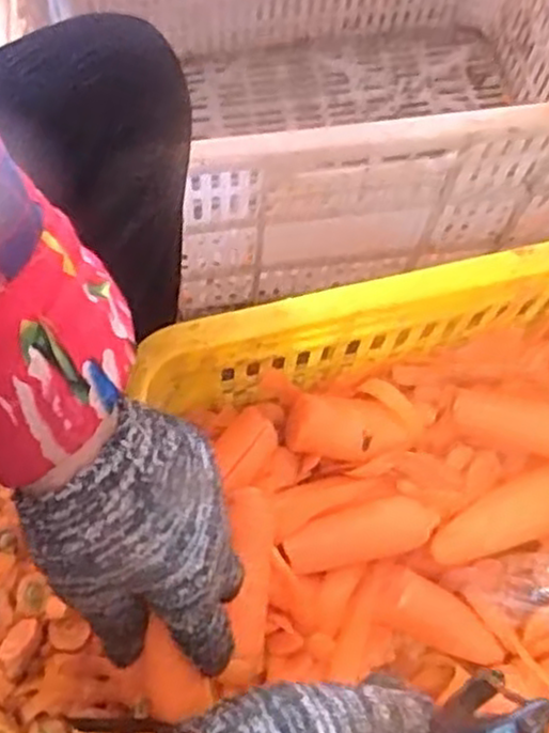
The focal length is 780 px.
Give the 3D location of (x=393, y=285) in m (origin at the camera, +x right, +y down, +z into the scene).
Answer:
(0.066, -0.049, 0.464)

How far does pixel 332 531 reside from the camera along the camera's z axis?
1.676 ft

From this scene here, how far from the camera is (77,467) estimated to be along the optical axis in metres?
0.31

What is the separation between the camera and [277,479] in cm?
53.9

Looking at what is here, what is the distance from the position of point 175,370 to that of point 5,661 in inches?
12.91

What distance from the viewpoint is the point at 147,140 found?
363mm

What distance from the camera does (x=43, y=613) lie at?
2.148ft

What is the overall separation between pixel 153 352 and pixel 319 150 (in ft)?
0.63

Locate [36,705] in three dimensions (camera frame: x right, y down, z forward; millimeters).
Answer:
(-188, 259, 627)

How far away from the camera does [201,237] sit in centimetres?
61.9

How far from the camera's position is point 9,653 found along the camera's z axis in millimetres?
641

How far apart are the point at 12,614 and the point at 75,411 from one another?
0.44 meters

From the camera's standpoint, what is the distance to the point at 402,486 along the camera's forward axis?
537 mm

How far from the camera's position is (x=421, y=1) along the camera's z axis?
872 mm

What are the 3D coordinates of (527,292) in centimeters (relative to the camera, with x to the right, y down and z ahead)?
(15.1, -4.9, 50.3)

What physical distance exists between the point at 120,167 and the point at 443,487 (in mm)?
304
